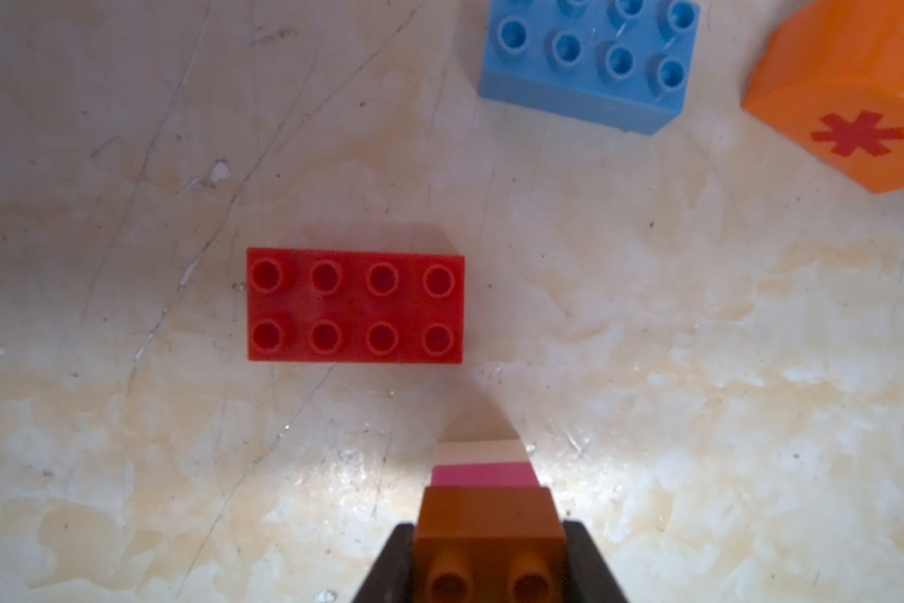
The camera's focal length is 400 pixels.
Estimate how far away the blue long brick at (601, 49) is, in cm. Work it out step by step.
Real size: about 6.2 cm
Endpoints: (488, 23), (690, 70)
Size in pixels = sqrt((690 - 488)^2 + (70 - 23)^2) = 207 px
Distance from the camera = focal length * real size / size in pixels = 400 * 6.2 / 207 = 12.0 cm
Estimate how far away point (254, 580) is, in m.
0.143
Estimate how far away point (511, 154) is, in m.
0.141
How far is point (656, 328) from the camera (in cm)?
15.0
